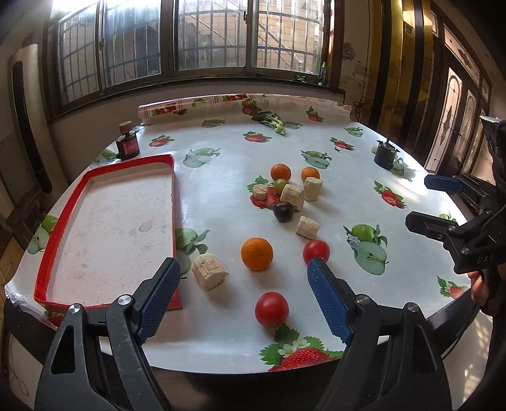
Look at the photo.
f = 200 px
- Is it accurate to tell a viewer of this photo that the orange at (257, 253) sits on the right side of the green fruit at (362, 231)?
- no
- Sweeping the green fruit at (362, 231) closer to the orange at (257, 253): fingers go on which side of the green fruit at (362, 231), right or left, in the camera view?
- right
